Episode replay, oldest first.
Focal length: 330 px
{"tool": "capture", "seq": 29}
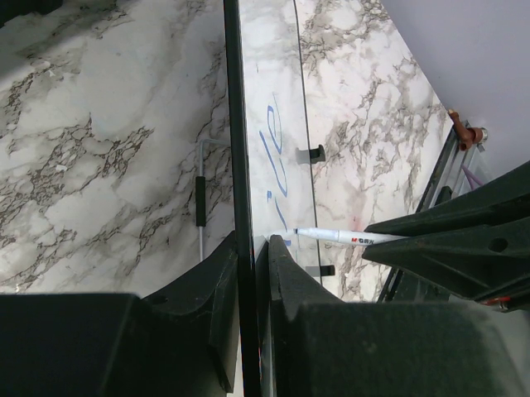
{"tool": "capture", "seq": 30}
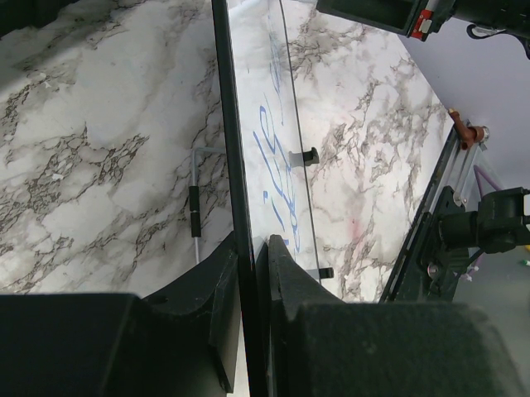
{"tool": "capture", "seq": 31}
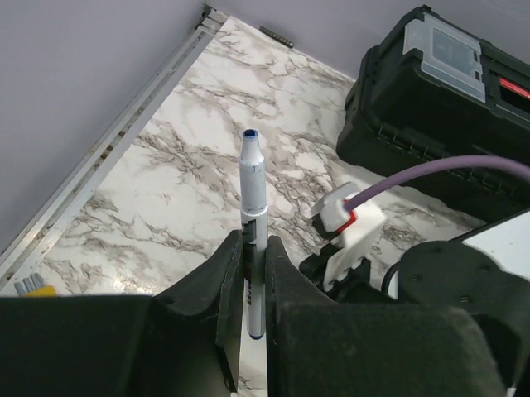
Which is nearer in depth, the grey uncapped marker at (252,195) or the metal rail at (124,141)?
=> grey uncapped marker
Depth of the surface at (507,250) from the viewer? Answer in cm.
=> 40.5
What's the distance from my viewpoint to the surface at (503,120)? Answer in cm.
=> 43.7
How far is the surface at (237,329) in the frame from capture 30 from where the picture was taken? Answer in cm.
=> 12.4
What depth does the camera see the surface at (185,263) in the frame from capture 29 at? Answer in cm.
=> 32.2
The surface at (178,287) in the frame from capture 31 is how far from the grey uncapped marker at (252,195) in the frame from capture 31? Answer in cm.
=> 4.3
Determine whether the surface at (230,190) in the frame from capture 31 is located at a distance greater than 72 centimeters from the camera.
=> No.
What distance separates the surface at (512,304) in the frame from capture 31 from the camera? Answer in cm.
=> 16.2
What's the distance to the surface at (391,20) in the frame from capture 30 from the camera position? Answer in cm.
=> 26.4
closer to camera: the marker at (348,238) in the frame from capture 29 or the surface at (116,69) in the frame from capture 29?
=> marker at (348,238) in the frame from capture 29
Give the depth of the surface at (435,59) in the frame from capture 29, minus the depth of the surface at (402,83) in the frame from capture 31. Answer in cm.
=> 24.4
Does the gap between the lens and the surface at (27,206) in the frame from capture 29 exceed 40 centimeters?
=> No.
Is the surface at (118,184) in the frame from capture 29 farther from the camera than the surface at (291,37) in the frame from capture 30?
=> No.
